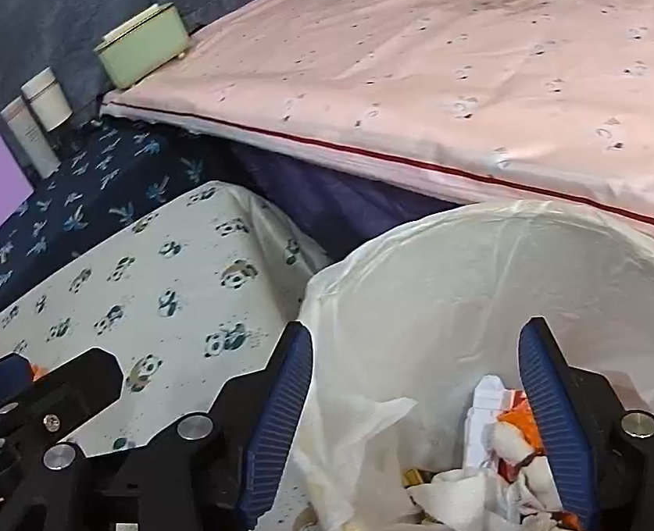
Q1. How far does the surface at <278, 418> lie from the point of view of this shot?
1. 38.9 cm 2. 9.7 cm 3. 4.8 cm 4. 19.4 cm
A1. 2

Q2. From the viewpoint of this shot, is the surface at <221, 212> under 60 cm away?
1. Yes 2. No
A2. 1

Q3. Is the gap between the camera and the surface at <223, 422> smaller than 3.7 cm?
1. No 2. Yes
A3. 1

Q4. Which is closer: the surface at <159, 267>, the surface at <555, 327>?
1. the surface at <555, 327> 2. the surface at <159, 267>
A4. 1

Q5. how far is it the surface at <221, 212> to the surface at <159, 267>
1. 12.8 cm 2. 8.4 cm
A5. 2

Q6. nearer the camera? the surface at <352, 41> or the surface at <24, 170>
1. the surface at <352, 41> 2. the surface at <24, 170>
A6. 1

